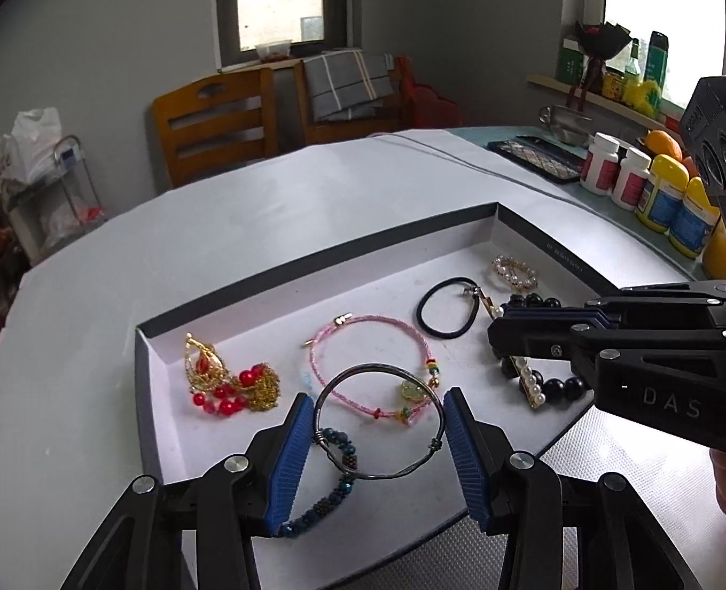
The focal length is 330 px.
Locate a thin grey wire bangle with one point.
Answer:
(379, 424)

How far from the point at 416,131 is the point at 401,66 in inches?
24.89

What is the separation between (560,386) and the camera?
0.16 m

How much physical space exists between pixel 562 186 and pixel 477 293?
31.3cm

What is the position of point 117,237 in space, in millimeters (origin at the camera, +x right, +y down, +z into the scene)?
(-321, -81, 339)

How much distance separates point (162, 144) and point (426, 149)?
0.90 metres

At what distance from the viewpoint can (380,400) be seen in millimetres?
172

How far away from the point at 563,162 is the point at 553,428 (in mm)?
494

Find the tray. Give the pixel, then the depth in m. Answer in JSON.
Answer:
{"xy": [327, 265], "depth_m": 0.216}

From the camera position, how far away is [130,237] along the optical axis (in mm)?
336

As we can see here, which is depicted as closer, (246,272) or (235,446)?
(235,446)

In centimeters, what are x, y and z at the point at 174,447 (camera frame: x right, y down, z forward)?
(-10.6, 8.2, 14.6)

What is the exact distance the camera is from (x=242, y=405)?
169mm

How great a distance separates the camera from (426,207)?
0.34m

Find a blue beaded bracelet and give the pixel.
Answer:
(327, 492)

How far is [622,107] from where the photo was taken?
0.55 meters

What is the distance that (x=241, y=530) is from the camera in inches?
2.23

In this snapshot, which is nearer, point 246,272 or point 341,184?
point 246,272

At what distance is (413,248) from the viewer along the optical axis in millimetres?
245

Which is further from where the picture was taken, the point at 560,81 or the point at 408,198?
the point at 560,81
